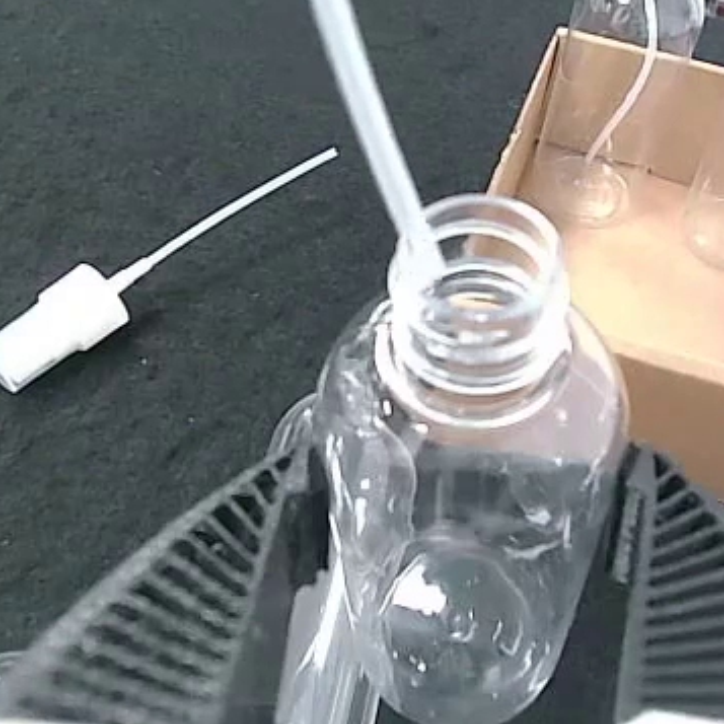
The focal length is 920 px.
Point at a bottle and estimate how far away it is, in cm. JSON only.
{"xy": [473, 410], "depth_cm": 11.0}
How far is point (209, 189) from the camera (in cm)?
32.4
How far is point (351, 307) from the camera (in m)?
0.298
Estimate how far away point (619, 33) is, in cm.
31.5
